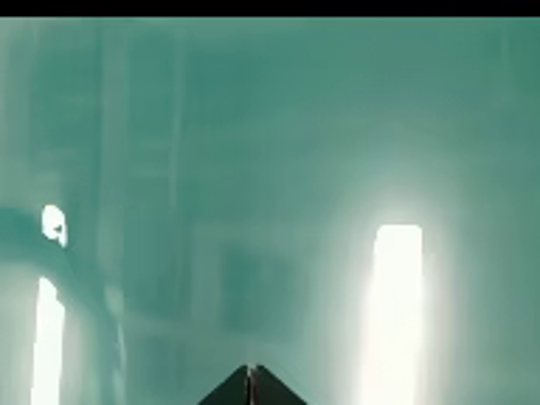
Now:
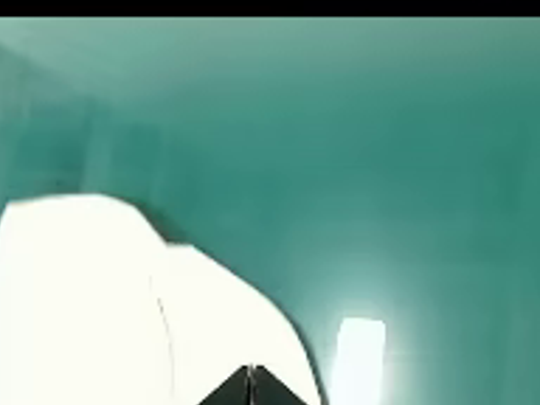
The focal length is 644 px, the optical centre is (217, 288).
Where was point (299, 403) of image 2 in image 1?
on the gripper
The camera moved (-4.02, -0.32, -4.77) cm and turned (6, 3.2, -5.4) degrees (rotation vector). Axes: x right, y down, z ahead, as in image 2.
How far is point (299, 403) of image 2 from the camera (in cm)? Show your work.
Same point in image 1: it moves with the camera, so can't triangulate
Estimated depth ≈ 13.9 cm
